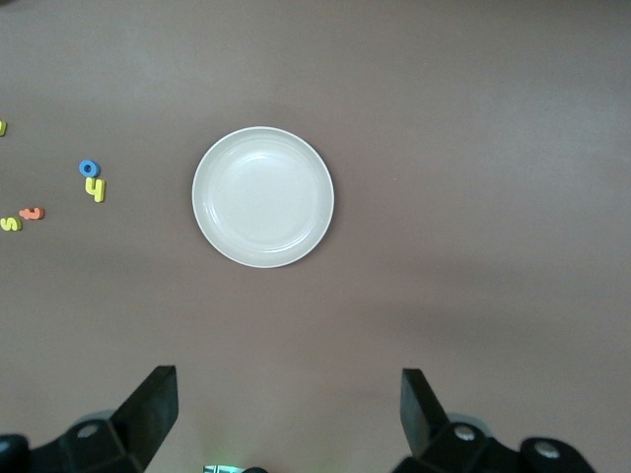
The up/down offset of the beige plate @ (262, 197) from the tool axis, in the gripper's own frame, is 2.9 in up.
With respect to the fingers, the beige plate is located on the left.
The z-distance from the camera to the beige plate is 21.8 in.
